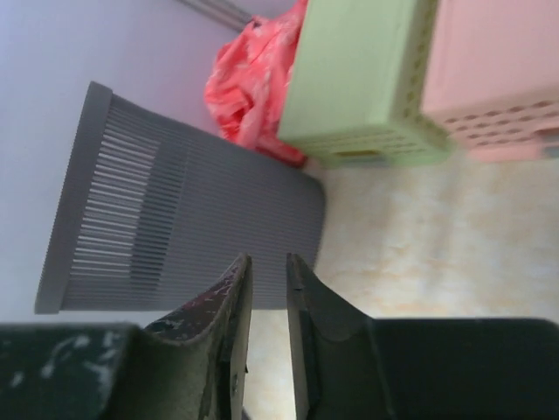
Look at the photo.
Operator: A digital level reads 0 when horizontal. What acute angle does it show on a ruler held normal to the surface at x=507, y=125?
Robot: 5°
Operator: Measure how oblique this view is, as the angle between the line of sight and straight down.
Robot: 60°
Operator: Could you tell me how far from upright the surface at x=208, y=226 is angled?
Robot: 3°
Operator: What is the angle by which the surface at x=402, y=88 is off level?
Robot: 80°
